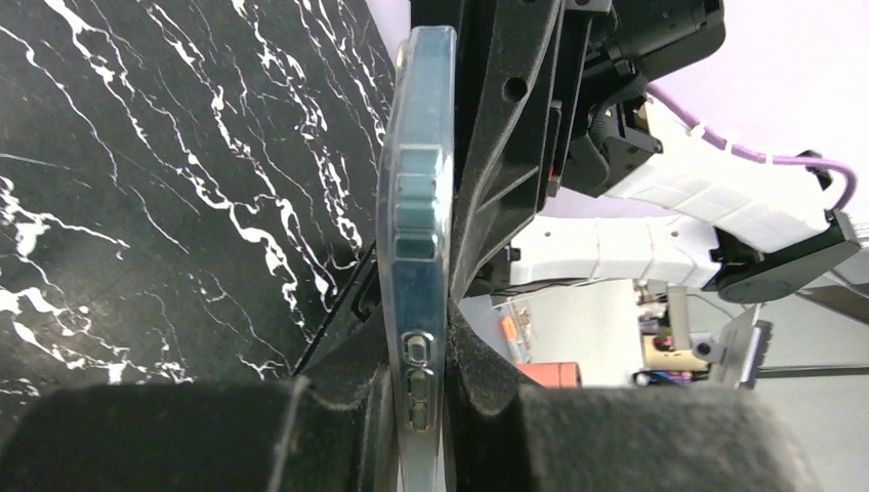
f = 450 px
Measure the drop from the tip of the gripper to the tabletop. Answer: The tips are 20.1 centimeters up.
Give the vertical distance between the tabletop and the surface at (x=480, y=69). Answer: It's 22.9 centimeters up.
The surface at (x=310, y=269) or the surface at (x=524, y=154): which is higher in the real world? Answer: It's the surface at (x=524, y=154).
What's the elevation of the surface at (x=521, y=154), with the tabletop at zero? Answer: It's 23.2 centimeters up.
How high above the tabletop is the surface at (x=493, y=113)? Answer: It's 23.2 centimeters up.
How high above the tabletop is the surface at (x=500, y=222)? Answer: It's 21.7 centimeters up.
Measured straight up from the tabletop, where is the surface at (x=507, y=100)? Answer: It's 23.7 centimeters up.
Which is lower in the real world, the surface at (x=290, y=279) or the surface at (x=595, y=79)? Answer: It's the surface at (x=290, y=279).
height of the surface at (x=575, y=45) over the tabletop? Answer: Its height is 26.0 centimeters.
